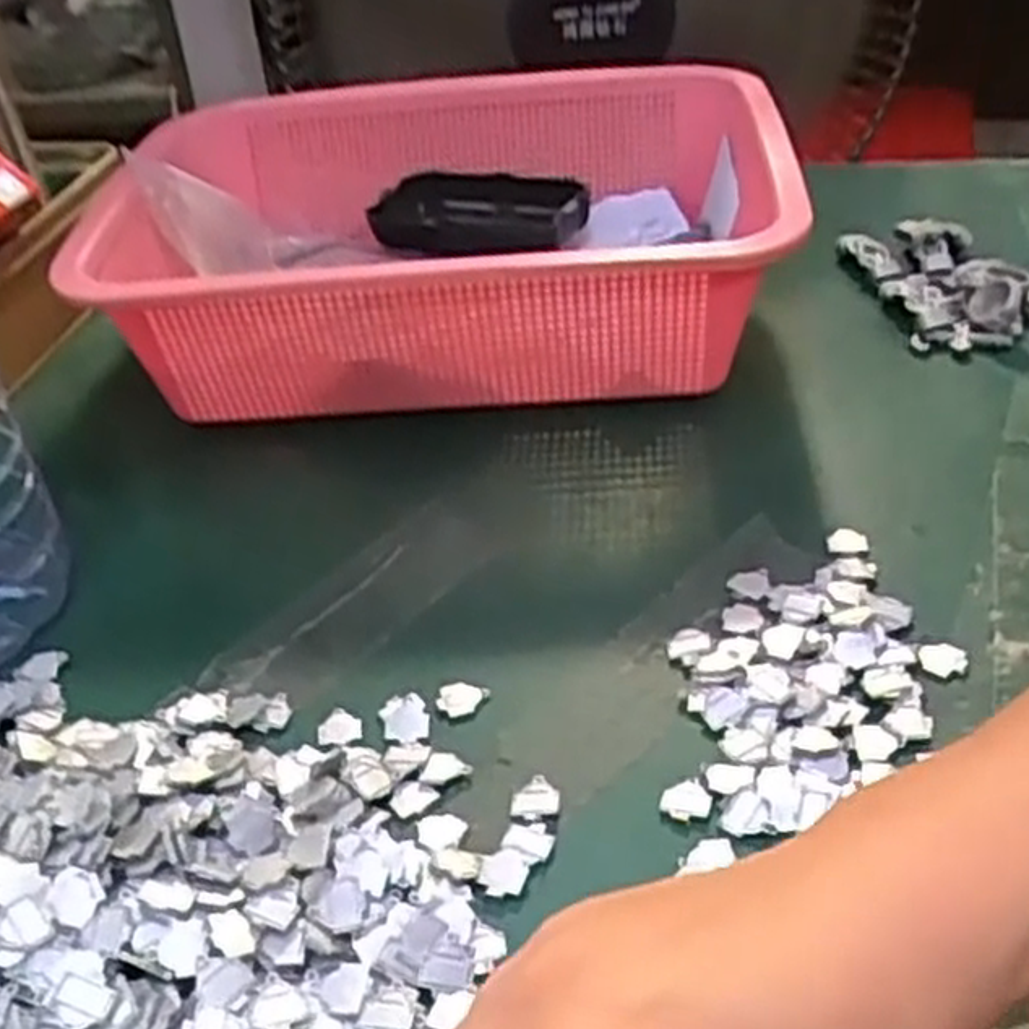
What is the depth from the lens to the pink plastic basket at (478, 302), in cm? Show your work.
Edge pixels: (52, 264), (814, 221)
Physical span parallel to the image plane ≈ 35.0 cm
Span in the image = √((814 − 52)² + (264 − 221)²) = 763 px
Focal length ≈ 1180 px
Distance from the camera = focal length × physical span / span in the image = 1180 × 35.0 / 763 = 54.1 cm
